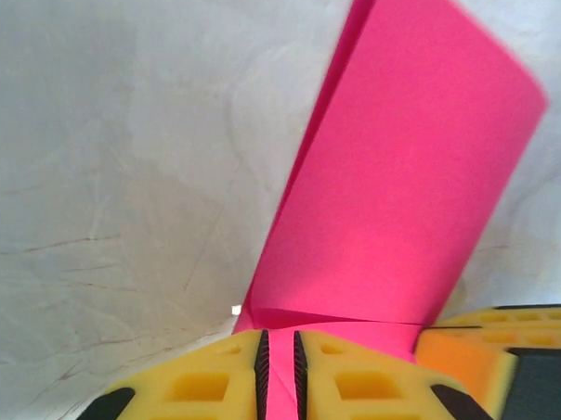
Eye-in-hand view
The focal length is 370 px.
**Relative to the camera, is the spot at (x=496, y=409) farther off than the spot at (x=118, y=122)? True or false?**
true

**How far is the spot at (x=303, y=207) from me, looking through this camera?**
The depth of the spot at (x=303, y=207) is 9.9 centimeters.

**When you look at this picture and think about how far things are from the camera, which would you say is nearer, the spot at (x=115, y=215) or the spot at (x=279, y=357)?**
Between the spot at (x=279, y=357) and the spot at (x=115, y=215), the nearer to the camera turns out to be the spot at (x=115, y=215).

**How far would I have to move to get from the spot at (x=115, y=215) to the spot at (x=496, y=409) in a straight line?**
The distance from the spot at (x=115, y=215) to the spot at (x=496, y=409) is 12.9 centimeters.

